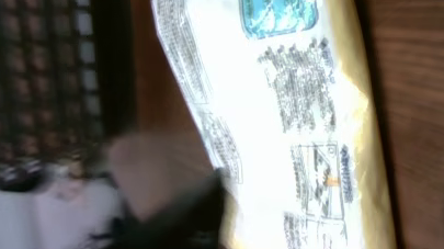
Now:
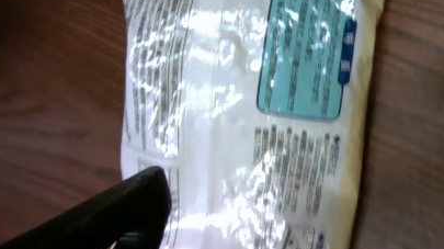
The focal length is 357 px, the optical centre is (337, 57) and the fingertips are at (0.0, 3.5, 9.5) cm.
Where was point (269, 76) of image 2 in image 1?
[247, 4]
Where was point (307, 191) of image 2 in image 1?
[319, 107]
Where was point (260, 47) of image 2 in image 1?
out of view
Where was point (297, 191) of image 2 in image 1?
[310, 109]
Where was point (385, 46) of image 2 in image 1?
out of view
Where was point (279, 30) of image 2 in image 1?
out of view
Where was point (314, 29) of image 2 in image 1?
out of view
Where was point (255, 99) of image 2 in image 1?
[244, 29]
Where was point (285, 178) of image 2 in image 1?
[295, 98]
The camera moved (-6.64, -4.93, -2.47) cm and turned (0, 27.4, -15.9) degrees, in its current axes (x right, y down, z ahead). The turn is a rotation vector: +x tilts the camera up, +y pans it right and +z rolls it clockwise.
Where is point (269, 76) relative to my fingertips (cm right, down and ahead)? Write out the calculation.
Same point in image 1: (247, 4)
Lens distortion: small
Without the rotation = (247, 4) rotated by (0, -27.4, 15.9) degrees = (50, -68)
Shift in x = 50 − 269 = -219 px
Pixels from centre = 50 − 337 = -287 px
Depth = (focal length × move right − pixels from centre × move ahead) / shift = (357 × (-6.64) − (-287) × (-2.47)) / (-219) = (-2370.48 − 708.89) / (-219) = -3079.37 / (-219) = 14.1 cm
Right of the camera = (x − centre x) × depth / focal length = (269 − 337) × 14.1 / 357 = -2.7 cm
Down from the camera = (y − centre y) × depth / focal length = (76 − 57) × 14.1 / 357 = 0.8 cm
Offset = (right, down, depth) − fingertips = (-2.7, 0.8, 14.1) − (0.0, 3.5, 9.5) = (-2.7, -2.7, 4.6) cm
Between the fingers? no
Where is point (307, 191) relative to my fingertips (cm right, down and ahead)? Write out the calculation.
Same point in image 1: (319, 107)
Lens distortion: small
Without the rotation = (319, 107) rotated by (0, -27.4, 15.9) degrees = (114, 81)
Shift in x = 114 − 307 = -193 px
Pixels from centre = 114 − 337 = -223 px
Depth = (focal length × move right − pixels from centre × move ahead) / shift = (357 × (-6.64) − (-223) × (-2.47)) / (-193) = (-2370.48 − 550.81) / (-193) = -2921.29 / (-193) = 15.1 cm
Right of the camera = (x − centre x) × depth / focal length = (307 − 337) × 15.1 / 357 = -1.3 cm
Down from the camera = (y − centre y) × depth / focal length = (191 − 57) × 15.1 / 357 = 5.7 cm
Offset = (right, down, depth) − fingertips = (-1.3, 5.7, 15.1) − (0.0, 3.5, 9.5) = (-1.3, 2.2, 5.6) cm
Between the fingers? no
